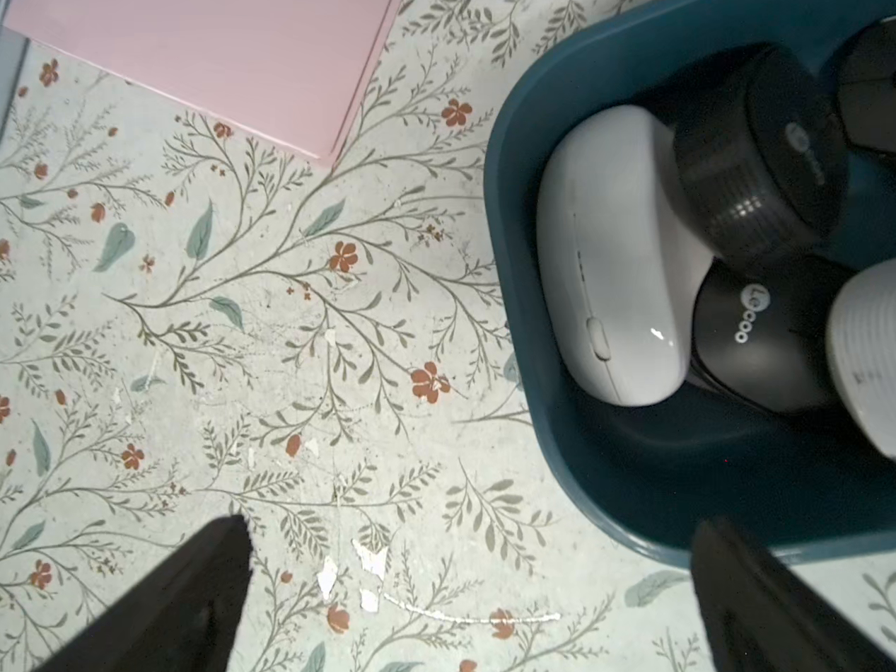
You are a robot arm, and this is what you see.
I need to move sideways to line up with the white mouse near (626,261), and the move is 5 centimetres to the right.
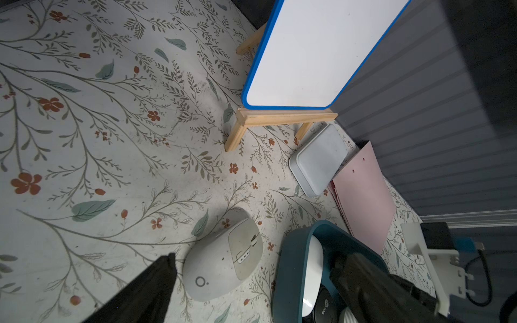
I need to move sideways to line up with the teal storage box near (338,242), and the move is 15 centimetres to the right.
